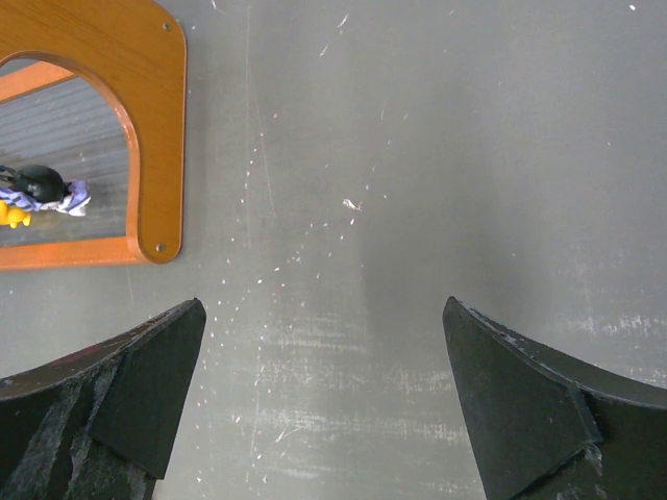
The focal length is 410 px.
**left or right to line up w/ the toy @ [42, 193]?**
Left.

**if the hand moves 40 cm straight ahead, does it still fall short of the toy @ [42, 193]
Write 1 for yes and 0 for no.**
0

